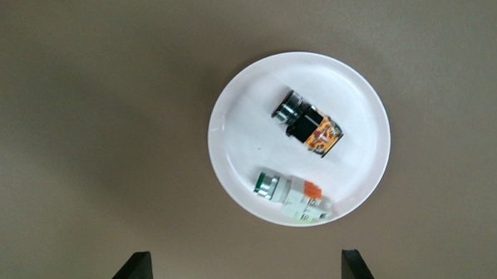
What is the fingertip distance to the white plate seen at (x=250, y=142)? Use a full sentence.
=> The white plate seen at (x=250, y=142) lies roughly 19.3 centimetres from the fingertips.
